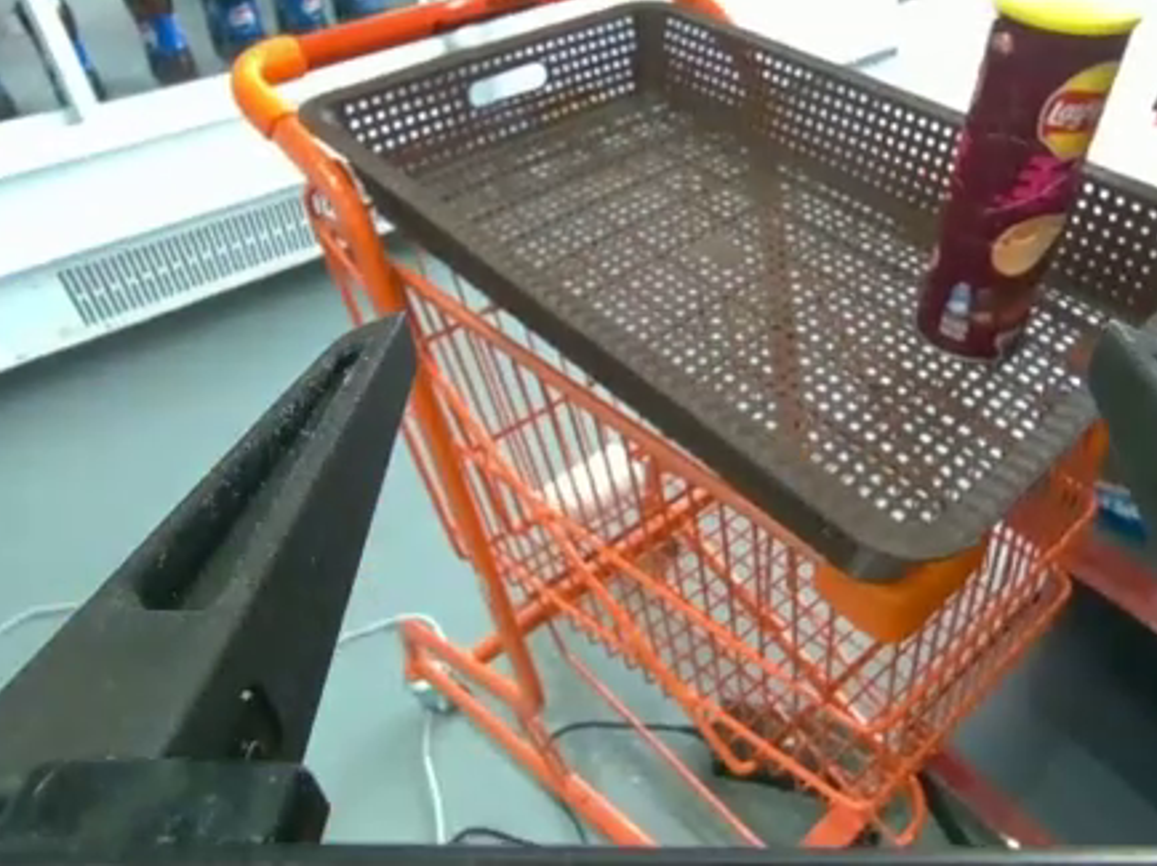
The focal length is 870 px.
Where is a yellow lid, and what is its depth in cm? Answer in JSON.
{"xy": [1065, 14], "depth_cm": 39.8}
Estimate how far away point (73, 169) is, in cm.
148.1
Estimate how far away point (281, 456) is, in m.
0.10
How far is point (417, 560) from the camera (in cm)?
136.1
